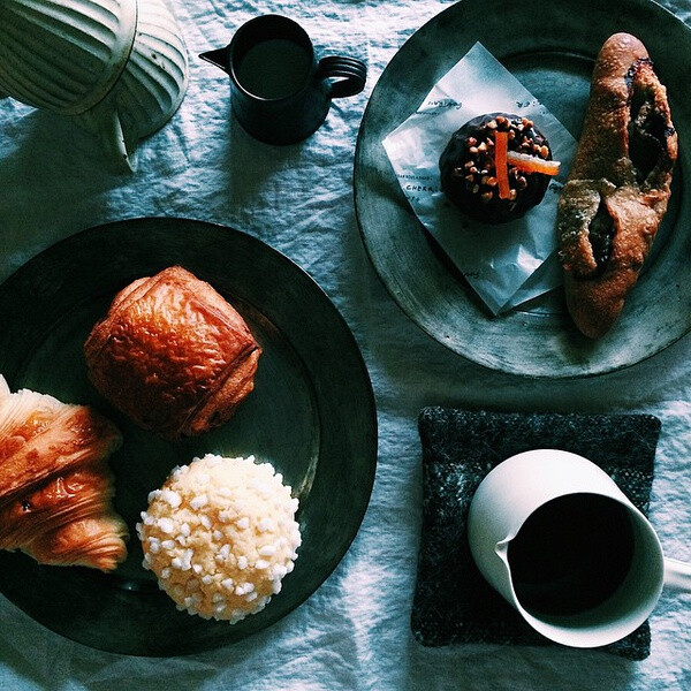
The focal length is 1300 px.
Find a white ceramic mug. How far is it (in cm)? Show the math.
Position in the image: (583, 541)
Edges: (486, 477), (647, 615)
Size in the image = √((647 − 486)² + (615 − 477)²) = 212 px
True size ≈ 12.2 cm
Distance = focal length × true size ÷ size in the image = 1300 × 12.2 ÷ 212 = 74.8 cm
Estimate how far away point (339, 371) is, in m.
0.776
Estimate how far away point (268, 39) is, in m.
0.769
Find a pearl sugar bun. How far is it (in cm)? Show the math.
Position in the image: (221, 536)
Edges: (202, 616), (238, 458)
Size in the image = √((238 − 202)² + (616 − 458)²) = 162 px
True size ≈ 9.1 cm
Distance = focal length × true size ÷ size in the image = 1300 × 9.1 ÷ 162 = 73.0 cm
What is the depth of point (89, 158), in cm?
80.5
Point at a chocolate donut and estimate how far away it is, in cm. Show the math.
Position in the image: (481, 168)
Edges: (467, 214), (524, 118)
Size in the image = √((524 − 467)² + (214 − 118)²) = 112 px
True size ≈ 6.6 cm
Distance = focal length × true size ÷ size in the image = 1300 × 6.6 ÷ 112 = 76.6 cm
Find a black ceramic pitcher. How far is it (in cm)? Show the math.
Position in the image: (282, 80)
Edges: (203, 53), (354, 95)
Size in the image = √((354 − 203)² + (95 − 53)²) = 157 px
True size ≈ 9.2 cm
Distance = focal length × true size ÷ size in the image = 1300 × 9.2 ÷ 157 = 76.2 cm
